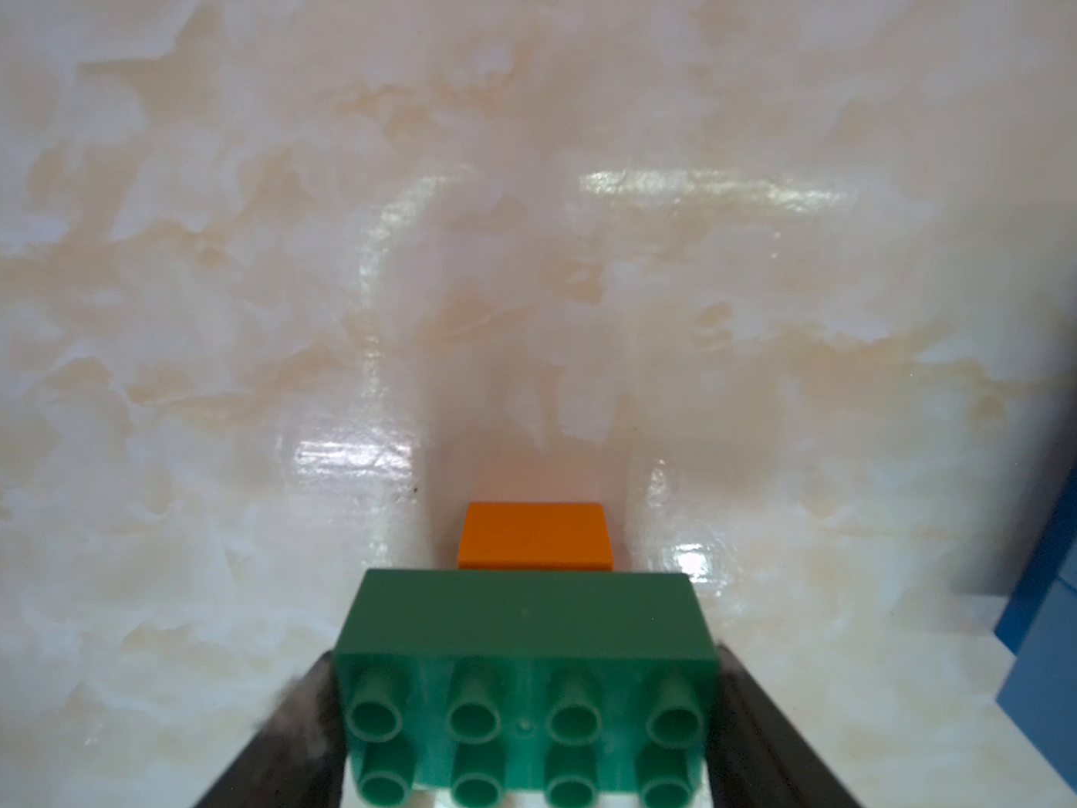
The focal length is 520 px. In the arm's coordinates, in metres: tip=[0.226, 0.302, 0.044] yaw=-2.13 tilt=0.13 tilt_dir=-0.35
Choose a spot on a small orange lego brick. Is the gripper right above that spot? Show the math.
Small orange lego brick: pixel (553, 538)
Spot straight below the gripper: (518, 686)
Offset right in the picture ≈ 0.007 m
Offset up in the picture ≈ 0.014 m
Picture right, in the arm's axes = (cos(yaw), sin(yaw)) = (cos(-2.13), sin(-2.13)) = (-0.531, -0.848)
Picture up, in the arm's axes = (-sin(yaw), cos(yaw)) = (0.848, -0.531)
Move = offset right * picture right + offset up * picture up = 0.007 * (-0.531, -0.848) + 0.014 * (0.848, -0.531) = (0.008, -0.013) m
Target = tip + move = (0.226, 0.302) + (0.008, -0.013) = (0.234, 0.289) m
Distance to move = sqrt(0.008^2 + (-0.013)^2) = 0.015 m
Lined up (within 0.02 m)? 0.015 < 0.02, so yes
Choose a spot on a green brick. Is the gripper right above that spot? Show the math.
Green brick: pixel (461, 650)
Spot straight below the gripper: (518, 686)
Offset right in the picture ≈ -0.009 m
Offset up in the picture ≈ 0.017 m
Picture right, in the arm's axes = (cos(yaw), sin(yaw)) = (cos(-2.13), sin(-2.13)) = (-0.531, -0.848)
Picture up, in the arm's axes = (-sin(yaw), cos(yaw)) = (0.848, -0.531)
Move = offset right * picture right + offset up * picture up = -0.009 * (-0.531, -0.848) + 0.017 * (0.848, -0.531) = (0.019, -0.001) m
Target = tip + move = (0.226, 0.302) + (0.019, -0.001) = (0.245, 0.301) m
Distance to move = sqrt(0.019^2 + (-0.001)^2) = 0.019 m
Lined up (within 0.02 m)? 0.019 < 0.02, so yes
